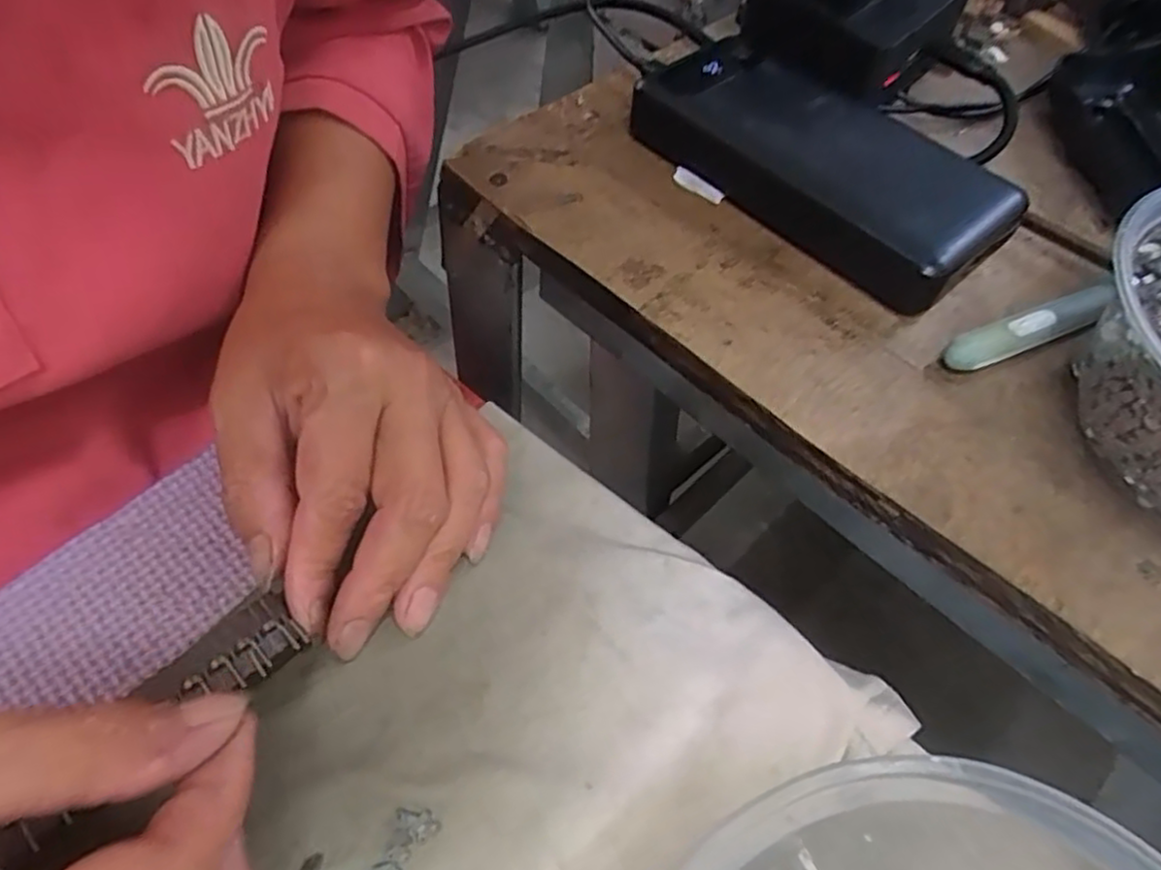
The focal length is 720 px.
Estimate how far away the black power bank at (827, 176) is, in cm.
30.4
